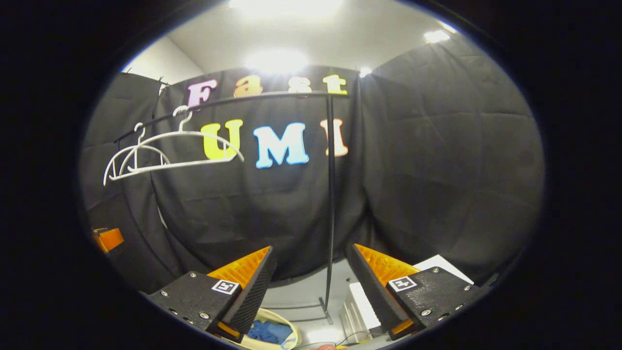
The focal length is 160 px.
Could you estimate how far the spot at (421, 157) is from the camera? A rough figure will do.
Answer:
0.61 meters
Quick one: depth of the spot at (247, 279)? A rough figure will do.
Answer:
0.08 meters
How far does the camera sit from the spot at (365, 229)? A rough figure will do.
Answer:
1.10 meters
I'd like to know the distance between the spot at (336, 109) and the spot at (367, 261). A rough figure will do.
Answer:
1.12 meters
